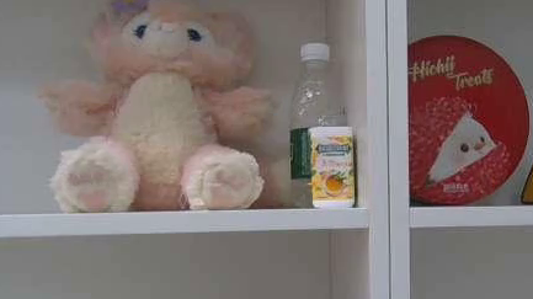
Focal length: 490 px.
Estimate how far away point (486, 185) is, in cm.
62.0
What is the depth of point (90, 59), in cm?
61.7
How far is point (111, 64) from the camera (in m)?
0.543
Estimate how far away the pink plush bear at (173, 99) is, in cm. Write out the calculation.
Real span: about 23.7 cm
Edge pixels: (46, 102), (270, 97)
Span in pixels = sqrt((270 - 46)^2 + (102 - 97)^2) = 224 px
Depth = focal length * real span / span in pixels = 490 * 23.7 / 224 = 51.8 cm
